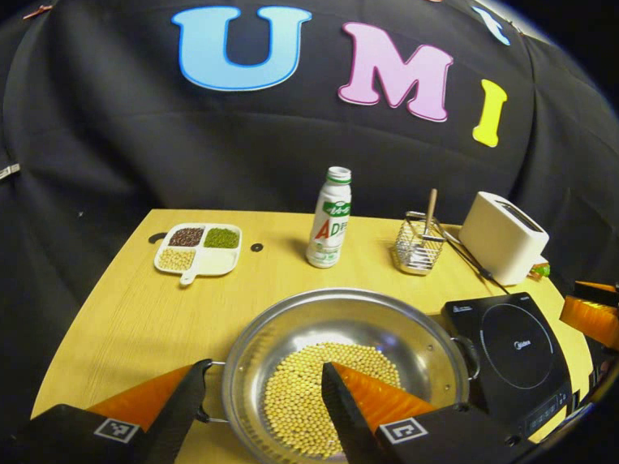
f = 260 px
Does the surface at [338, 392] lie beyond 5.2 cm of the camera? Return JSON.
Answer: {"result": true}
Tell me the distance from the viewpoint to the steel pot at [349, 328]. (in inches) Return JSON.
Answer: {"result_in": 13.3}
